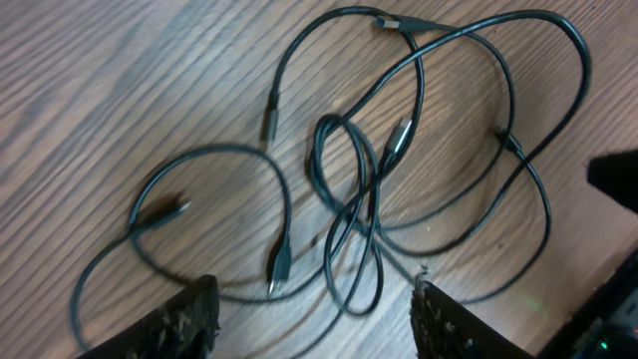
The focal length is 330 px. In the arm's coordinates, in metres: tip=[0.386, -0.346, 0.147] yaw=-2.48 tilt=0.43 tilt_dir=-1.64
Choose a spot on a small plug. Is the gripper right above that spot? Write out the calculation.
Small plug: at (280, 260)
Where the gripper would land: (257, 196)
Error right in the image ≈ 0.017 m
Error up in the image ≈ -0.051 m
Image right, in the arm's axes = (cos(yaw), sin(yaw)) = (cos(-2.48), sin(-2.48)) = (-0.789, -0.614)
Image up, in the arm's axes = (-sin(yaw), cos(yaw)) = (0.614, -0.789)
Move = error right × image right + error up × image up = 0.017 × (-0.789, -0.614) + (-0.051) × (0.614, -0.789) = (-0.045, 0.030) m
Goal = tip + move = (0.386, -0.346) + (-0.045, 0.030) = (0.341, -0.316) m
Distance to move = √((-0.045)² + 0.030²) = 0.054 m
Lined up (within 0.02 m)? 0.054 ≥ 0.02, so no
